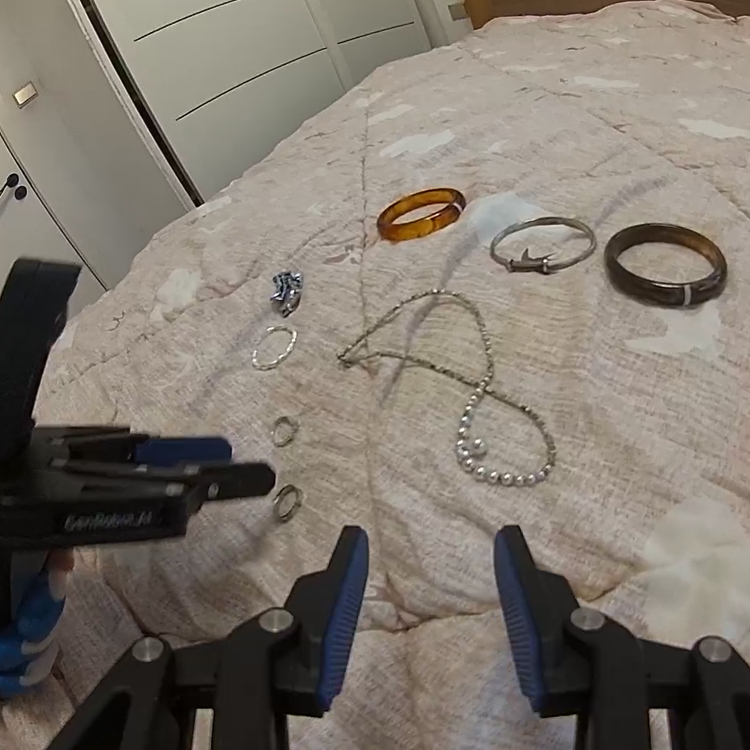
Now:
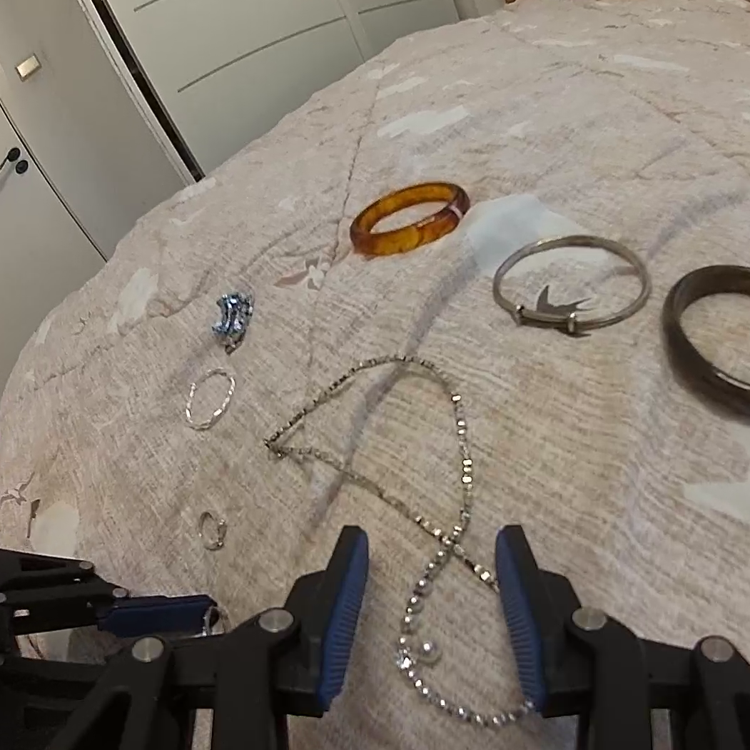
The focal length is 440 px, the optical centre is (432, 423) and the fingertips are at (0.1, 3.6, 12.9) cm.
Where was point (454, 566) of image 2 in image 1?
[487, 399]
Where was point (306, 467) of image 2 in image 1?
[372, 366]
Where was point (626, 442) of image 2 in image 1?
[585, 318]
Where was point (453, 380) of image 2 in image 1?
[472, 301]
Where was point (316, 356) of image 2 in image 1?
[369, 301]
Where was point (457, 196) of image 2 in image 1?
[456, 197]
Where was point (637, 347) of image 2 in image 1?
[588, 273]
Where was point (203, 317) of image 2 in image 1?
[259, 292]
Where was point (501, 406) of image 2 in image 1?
[505, 312]
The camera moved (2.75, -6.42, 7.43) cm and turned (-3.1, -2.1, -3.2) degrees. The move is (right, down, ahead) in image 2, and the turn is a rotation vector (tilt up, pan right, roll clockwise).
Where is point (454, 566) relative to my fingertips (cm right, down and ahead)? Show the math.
Match in image 1: (487, 399)
Lens distortion: small
Without the rotation = (487, 399) rotated by (3.1, 2.1, 3.2) degrees = (506, 378)
Disparity in y = 378 - 566 = -188 px
Pixels from centre = 378 - 423 = -45 px
Depth = (focal length × move down - pixels from centre × move ahead) / disparity = (440 × (-6.42) - (-45) × 7.43) / (-188) = (-2824.8 - (-334.35)) / (-188) = -2490.45 / (-188) = 13.2 cm
Right of the camera = (x - centre x) × depth / focal length = (454 - 432) × 13.2 / 440 = 0.7 cm
Down from the camera = (y - centre y) × depth / focal length = (566 - 423) × 13.2 / 440 = 4.3 cm
Offset = (right, down, depth) - fingertips = (0.7, 4.3, 13.2) - (0.1, 3.6, 12.9) = (0.6, 0.7, 0.3) cm
If I closed now, would that point be between the fingertips? yes
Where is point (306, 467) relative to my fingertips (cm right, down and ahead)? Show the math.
Match in image 1: (372, 366)
Lens distortion: small
Without the rotation = (372, 366) rotated by (3.1, 2.1, 3.2) degrees = (392, 339)
Disparity in y = 339 - 467 = -128 px
Pixels from centre = 339 - 423 = -84 px
Depth = (focal length × move down - pixels from centre × move ahead) / disparity = (440 × (-6.42) - (-84) × 7.43) / (-128) = (-2824.8 - (-624.12)) / (-128) = -2200.68 / (-128) = 17.2 cm
Right of the camera ≈ -5.1 cm
Down from the camera ≈ 1.7 cm
Offset = (right, down, depth) - fingertips = (-5.1, 1.7, 17.2) - (0.1, 3.6, 12.9) = (-5.2, -1.9, 4.3) cm
If I closed now, would that point be between the fingertips? no
